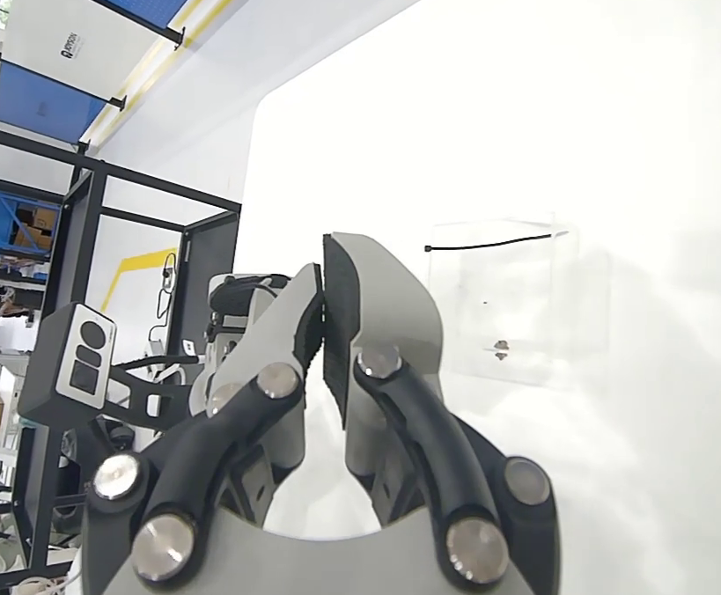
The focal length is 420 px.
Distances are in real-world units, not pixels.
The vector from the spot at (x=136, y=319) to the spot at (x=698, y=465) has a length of 2.829 meters.
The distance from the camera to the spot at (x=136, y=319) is 2.588 meters.
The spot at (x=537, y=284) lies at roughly 0.315 meters from the camera.
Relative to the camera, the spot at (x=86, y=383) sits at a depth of 0.250 meters.
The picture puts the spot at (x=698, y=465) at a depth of 0.245 meters.
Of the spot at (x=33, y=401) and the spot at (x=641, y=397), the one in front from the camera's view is the spot at (x=33, y=401).
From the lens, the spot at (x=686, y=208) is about 0.255 meters away.
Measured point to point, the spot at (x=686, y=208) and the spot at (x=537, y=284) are 0.104 meters apart.
